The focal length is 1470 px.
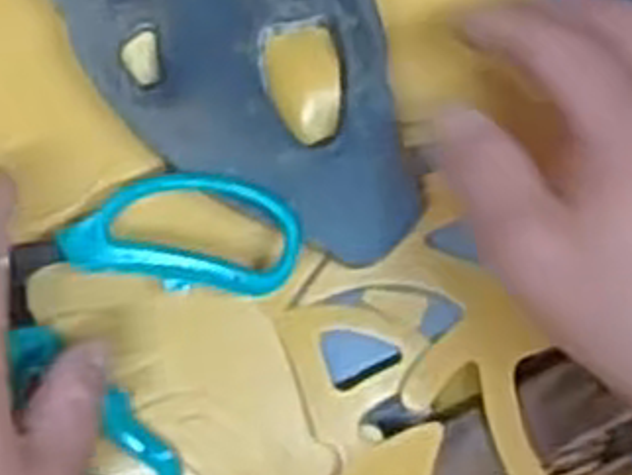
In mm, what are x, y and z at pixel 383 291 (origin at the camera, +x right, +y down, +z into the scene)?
(26, 21, 557)

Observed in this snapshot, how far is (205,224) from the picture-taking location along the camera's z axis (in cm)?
56.6

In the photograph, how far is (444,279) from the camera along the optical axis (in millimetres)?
558

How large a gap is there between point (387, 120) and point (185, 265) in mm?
91

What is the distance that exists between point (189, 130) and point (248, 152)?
0.075 feet

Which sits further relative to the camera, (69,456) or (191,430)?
(191,430)

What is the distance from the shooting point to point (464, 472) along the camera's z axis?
0.567 meters

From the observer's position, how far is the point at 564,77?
17.87 inches

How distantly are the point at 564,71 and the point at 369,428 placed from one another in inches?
6.55

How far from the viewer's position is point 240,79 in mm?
540

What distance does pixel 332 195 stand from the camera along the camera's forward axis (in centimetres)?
53.9

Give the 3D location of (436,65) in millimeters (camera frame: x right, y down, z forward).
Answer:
(47, -67, 571)

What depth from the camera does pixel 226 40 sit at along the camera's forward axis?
0.541m

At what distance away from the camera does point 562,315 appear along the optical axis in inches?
17.80

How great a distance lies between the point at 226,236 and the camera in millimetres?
565

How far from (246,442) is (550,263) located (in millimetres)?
153

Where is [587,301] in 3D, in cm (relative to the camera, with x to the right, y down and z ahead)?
(8.4, 2.0, 44.8)

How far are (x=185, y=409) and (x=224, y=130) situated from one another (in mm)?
104
